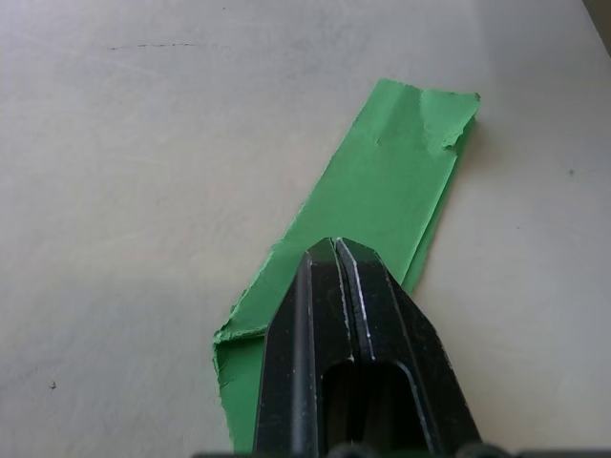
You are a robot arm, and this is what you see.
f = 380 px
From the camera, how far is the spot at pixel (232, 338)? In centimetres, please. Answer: Maybe 9 centimetres.
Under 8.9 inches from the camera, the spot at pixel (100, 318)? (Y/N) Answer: Y
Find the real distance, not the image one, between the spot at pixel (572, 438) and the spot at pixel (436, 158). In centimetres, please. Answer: Somewhere around 8 centimetres.
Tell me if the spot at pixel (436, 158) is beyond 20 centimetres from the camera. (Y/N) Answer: N
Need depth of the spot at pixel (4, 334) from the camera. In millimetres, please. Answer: 91 millimetres or so.
